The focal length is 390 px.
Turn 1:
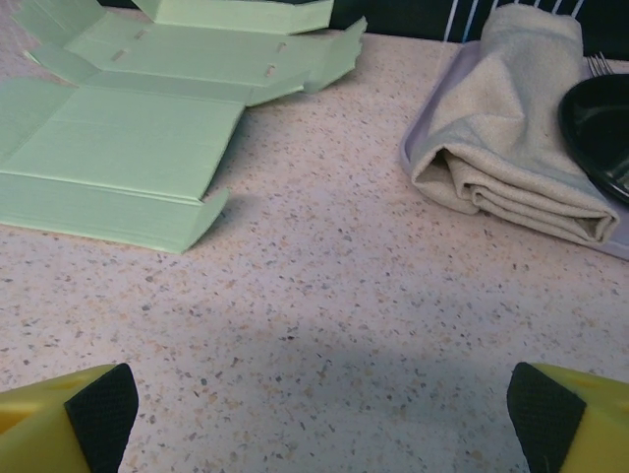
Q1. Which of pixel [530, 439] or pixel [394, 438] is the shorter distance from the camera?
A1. Pixel [530, 439].

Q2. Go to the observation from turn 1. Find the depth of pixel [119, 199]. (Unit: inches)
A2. 9.4 in.

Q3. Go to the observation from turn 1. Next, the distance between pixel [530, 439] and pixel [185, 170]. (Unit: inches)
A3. 9.3 in.

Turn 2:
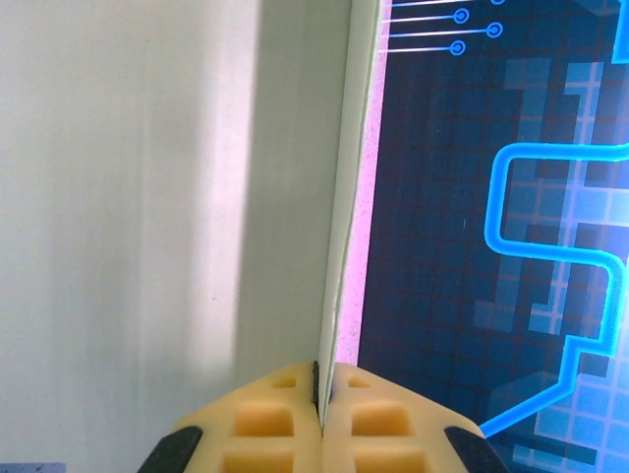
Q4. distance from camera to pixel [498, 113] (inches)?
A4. 17.8 in.

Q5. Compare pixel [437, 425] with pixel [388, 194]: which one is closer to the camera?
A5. Pixel [437, 425].

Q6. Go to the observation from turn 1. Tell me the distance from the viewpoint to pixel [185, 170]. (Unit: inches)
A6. 10.1 in.

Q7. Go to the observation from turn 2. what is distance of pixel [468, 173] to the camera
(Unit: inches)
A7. 18.5 in.

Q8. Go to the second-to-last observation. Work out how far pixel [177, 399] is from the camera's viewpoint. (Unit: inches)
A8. 6.5 in.

